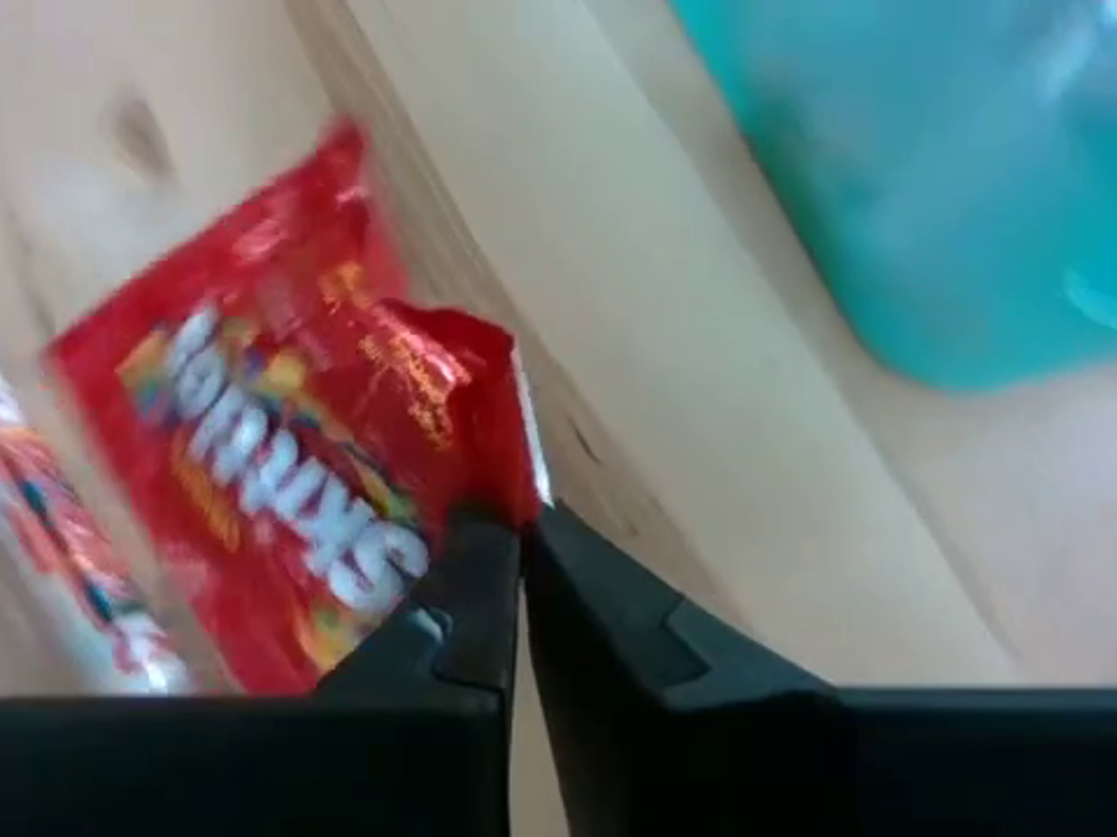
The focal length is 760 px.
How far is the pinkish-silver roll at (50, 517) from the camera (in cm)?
11.8
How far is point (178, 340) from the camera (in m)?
0.126
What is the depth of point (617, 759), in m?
0.069
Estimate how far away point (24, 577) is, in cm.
12.1
